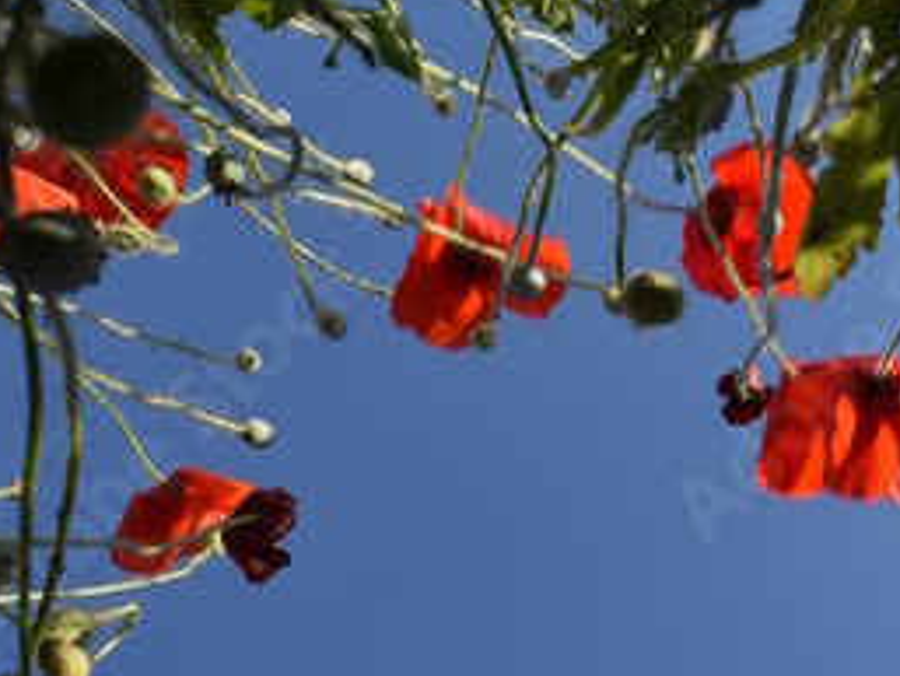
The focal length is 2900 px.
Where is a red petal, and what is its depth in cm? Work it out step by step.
Location: (176, 520)
Opposite edges: (113, 558), (232, 478)
Size in pixels = √((232 − 113)² + (558 − 478)²) = 143 px
True size ≈ 5.2 cm
Depth = focal length × true size ÷ size in pixels = 2900 × 5.2 ÷ 143 = 105.5 cm
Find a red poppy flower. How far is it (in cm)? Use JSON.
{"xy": [852, 432], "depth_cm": 102.5}
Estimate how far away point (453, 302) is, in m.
1.072
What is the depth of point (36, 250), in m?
0.572
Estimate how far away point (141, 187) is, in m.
1.018
